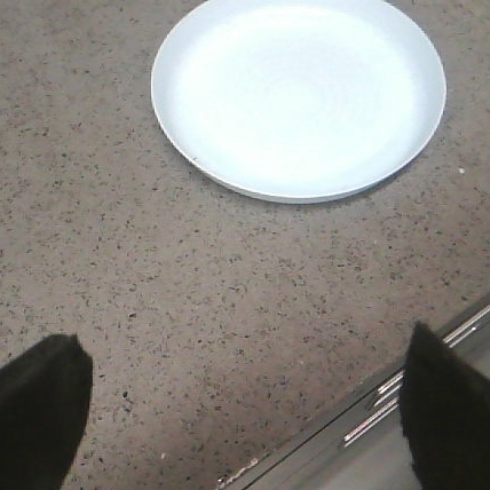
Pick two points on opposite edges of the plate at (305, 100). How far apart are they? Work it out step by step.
True size ≈ 18.0 cm
Edge pixels: (152, 101), (444, 101)
Size in pixels = 444 - 152 = 292 px
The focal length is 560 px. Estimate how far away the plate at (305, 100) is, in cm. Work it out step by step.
Distance = focal length * true size / size in pixels = 560 * 18.0 / 292 = 34.5 cm
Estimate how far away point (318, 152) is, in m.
0.345
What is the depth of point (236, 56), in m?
0.384
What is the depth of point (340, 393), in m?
0.280
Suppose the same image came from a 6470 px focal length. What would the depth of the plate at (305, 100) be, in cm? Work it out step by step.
Distance = focal length * true size / size in pixels = 6470 * 18.0 / 292 = 398.8 cm
